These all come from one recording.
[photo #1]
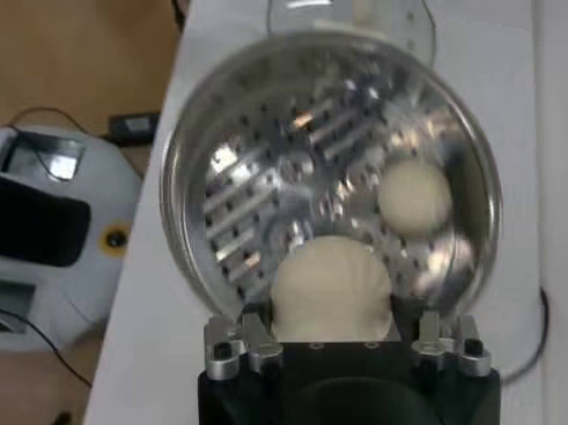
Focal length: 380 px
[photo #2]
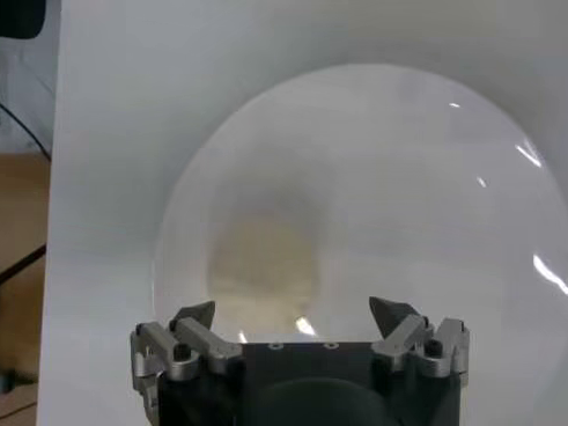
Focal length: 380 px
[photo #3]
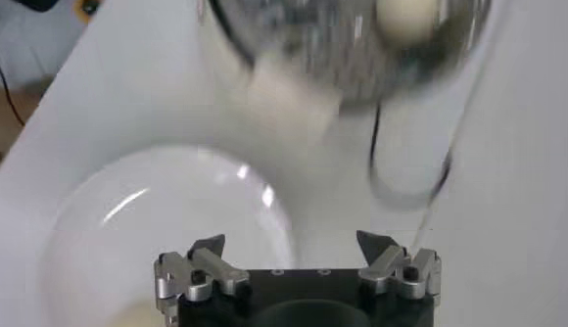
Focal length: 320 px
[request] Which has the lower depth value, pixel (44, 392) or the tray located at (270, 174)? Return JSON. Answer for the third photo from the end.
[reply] {"answer": "tray located at (270, 174)"}
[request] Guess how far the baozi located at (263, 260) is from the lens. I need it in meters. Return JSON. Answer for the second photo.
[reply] {"answer_m": 0.282}
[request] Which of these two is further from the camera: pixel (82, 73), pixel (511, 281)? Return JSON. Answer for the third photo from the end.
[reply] {"answer": "pixel (82, 73)"}
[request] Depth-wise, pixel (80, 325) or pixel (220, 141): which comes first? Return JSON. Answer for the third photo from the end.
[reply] {"answer": "pixel (220, 141)"}
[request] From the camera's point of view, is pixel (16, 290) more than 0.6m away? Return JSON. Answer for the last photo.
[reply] {"answer": false}
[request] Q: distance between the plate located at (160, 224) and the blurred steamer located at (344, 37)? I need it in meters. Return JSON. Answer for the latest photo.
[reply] {"answer_m": 0.326}
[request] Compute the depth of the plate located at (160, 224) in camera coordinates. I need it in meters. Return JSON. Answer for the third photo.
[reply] {"answer_m": 0.423}
